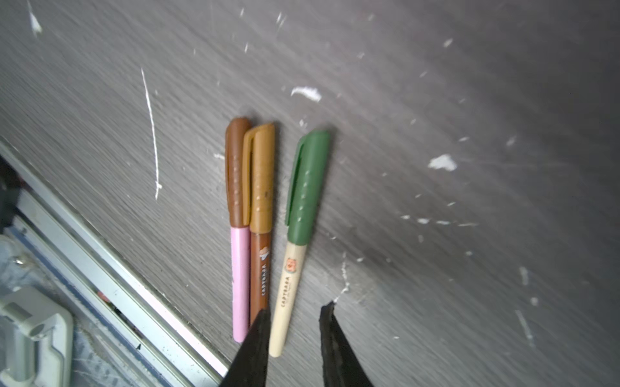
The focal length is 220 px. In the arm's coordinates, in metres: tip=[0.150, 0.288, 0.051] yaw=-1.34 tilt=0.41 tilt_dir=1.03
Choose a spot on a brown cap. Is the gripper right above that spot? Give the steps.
Brown cap: pixel (240, 125)
Going straight down, the gripper lands at: (315, 270)
Offset right in the image ~ -0.039 m
Offset up in the image ~ 0.081 m
Image right, in the arm's axes = (cos(yaw), sin(yaw)) = (cos(-1.34), sin(-1.34)) = (0.229, -0.973)
Image up, in the arm's axes = (-sin(yaw), cos(yaw)) = (0.973, 0.229)
Move = offset right * image right + offset up * image up = -0.039 * (0.229, -0.973) + 0.081 * (0.973, 0.229) = (0.070, 0.056) m
New position = tip + move = (0.150, 0.288) + (0.070, 0.056) = (0.220, 0.344) m
Distance to move = sqrt(0.070**2 + 0.056**2) = 0.090 m
Lined up (within 0.02 m)? 0.090 >= 0.02, so no
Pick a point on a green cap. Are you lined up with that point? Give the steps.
Green cap: pixel (313, 147)
Going straight down, the gripper lands at: (315, 270)
Offset right in the image ~ 0.001 m
Offset up in the image ~ 0.070 m
Image right, in the arm's axes = (cos(yaw), sin(yaw)) = (cos(-1.34), sin(-1.34)) = (0.229, -0.973)
Image up, in the arm's axes = (-sin(yaw), cos(yaw)) = (0.973, 0.229)
Move = offset right * image right + offset up * image up = 0.001 * (0.229, -0.973) + 0.070 * (0.973, 0.229) = (0.068, 0.015) m
New position = tip + move = (0.150, 0.288) + (0.068, 0.015) = (0.218, 0.303) m
Distance to move = sqrt(0.068**2 + 0.015**2) = 0.070 m
Lined up (within 0.02 m)? 0.070 >= 0.02, so no
